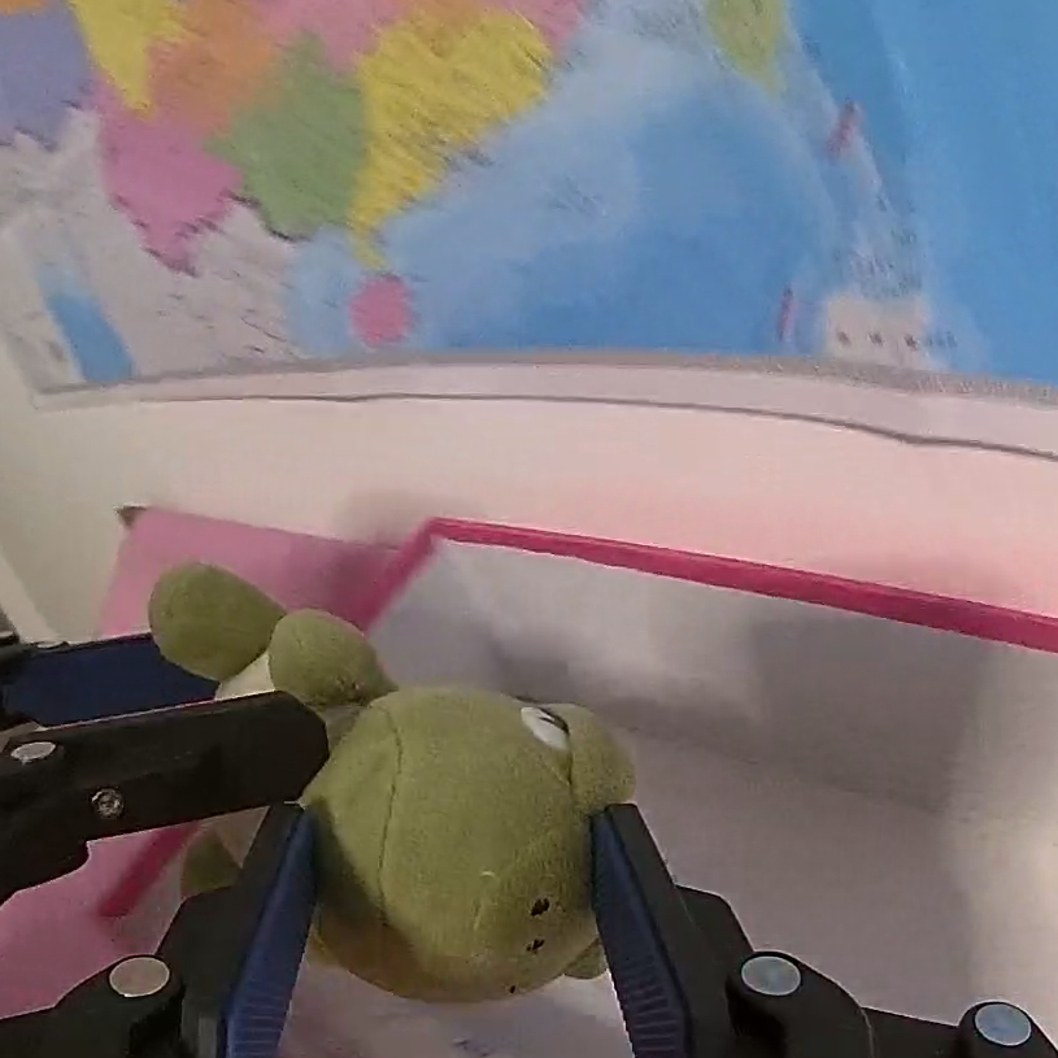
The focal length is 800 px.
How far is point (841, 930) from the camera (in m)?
0.21
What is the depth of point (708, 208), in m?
0.18
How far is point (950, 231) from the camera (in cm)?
14.5
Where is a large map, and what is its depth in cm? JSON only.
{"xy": [1009, 43], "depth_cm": 10.5}
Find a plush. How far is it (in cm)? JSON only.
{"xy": [453, 799], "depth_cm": 10.9}
